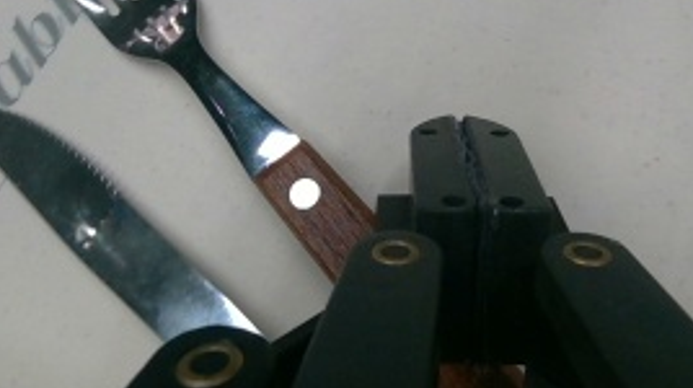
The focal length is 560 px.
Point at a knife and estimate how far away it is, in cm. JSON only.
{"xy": [86, 215], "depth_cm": 12.0}
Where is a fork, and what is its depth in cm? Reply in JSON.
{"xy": [151, 1], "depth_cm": 13.9}
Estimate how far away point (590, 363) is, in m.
0.061
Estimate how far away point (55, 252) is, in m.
0.120
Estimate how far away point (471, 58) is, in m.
0.122
